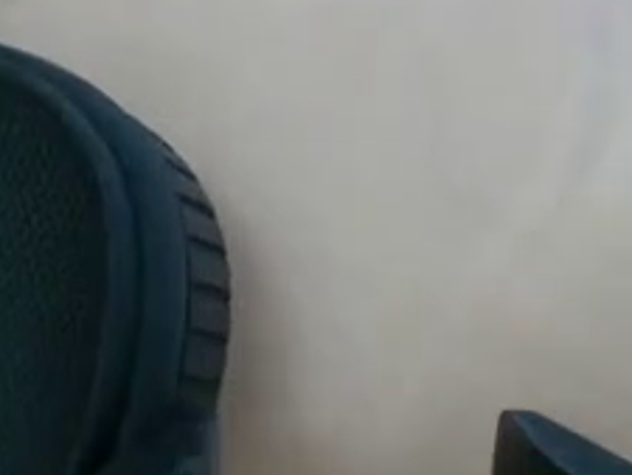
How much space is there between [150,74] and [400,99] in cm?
3.8

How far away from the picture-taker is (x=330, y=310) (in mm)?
125

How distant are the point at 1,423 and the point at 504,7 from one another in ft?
0.287

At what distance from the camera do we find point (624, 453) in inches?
4.47

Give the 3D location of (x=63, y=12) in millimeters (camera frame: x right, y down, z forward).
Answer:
(-41, -36, 145)

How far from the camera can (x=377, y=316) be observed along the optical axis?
0.405ft

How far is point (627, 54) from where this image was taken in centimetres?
12.6

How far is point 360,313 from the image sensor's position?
12.4cm

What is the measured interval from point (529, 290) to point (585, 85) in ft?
0.095

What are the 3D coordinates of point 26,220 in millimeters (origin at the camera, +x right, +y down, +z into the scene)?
(-36, -2, 112)

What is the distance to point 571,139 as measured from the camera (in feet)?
0.410

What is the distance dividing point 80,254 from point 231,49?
4.4 cm

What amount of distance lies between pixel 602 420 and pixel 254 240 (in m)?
0.052

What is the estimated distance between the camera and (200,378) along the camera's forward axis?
0.357ft

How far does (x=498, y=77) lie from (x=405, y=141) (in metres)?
0.015

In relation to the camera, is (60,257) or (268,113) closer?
(60,257)

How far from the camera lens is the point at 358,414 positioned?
12.1cm

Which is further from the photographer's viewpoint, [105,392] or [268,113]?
[268,113]

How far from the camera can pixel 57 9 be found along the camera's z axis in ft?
0.476

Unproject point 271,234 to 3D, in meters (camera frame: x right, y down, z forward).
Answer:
(-0.007, 0.000, 0.129)

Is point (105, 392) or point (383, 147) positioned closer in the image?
point (105, 392)
